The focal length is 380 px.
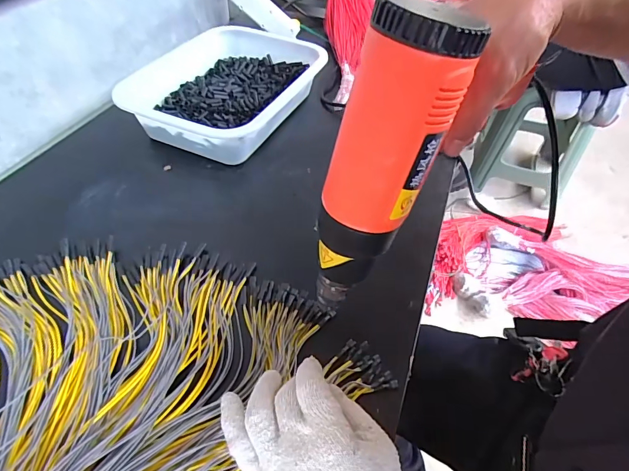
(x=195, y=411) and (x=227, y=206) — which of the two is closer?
(x=195, y=411)

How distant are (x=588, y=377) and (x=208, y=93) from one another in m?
0.630

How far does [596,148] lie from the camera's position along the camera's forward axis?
1.811 metres

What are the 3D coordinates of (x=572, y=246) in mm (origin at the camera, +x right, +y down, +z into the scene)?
(924, 41, 1378)

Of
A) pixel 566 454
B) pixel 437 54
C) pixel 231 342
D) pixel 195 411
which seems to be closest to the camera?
pixel 437 54

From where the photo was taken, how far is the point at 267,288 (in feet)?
1.414

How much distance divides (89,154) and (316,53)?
42.3 cm

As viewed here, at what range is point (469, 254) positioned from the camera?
1.315 m

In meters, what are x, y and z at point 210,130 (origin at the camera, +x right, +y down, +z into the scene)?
(-0.139, -0.140, 0.514)

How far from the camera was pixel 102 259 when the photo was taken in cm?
44.7

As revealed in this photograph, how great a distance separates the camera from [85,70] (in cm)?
68.5

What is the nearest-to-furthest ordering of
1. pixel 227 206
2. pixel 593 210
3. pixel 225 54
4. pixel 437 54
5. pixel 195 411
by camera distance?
pixel 437 54
pixel 195 411
pixel 227 206
pixel 225 54
pixel 593 210

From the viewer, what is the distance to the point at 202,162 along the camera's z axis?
23.25 inches

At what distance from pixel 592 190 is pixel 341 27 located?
1.348m

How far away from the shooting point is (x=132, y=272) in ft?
1.442

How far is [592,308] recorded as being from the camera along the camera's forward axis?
115.5 cm

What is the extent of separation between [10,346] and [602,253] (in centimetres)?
163.7

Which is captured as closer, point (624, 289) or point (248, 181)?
point (248, 181)

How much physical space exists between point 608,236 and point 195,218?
1.519 meters

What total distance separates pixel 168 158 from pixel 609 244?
1.517 m

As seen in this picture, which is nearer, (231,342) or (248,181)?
(231,342)

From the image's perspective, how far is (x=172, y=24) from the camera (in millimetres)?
854

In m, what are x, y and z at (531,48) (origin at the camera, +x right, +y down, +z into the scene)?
(0.146, -0.126, 0.259)
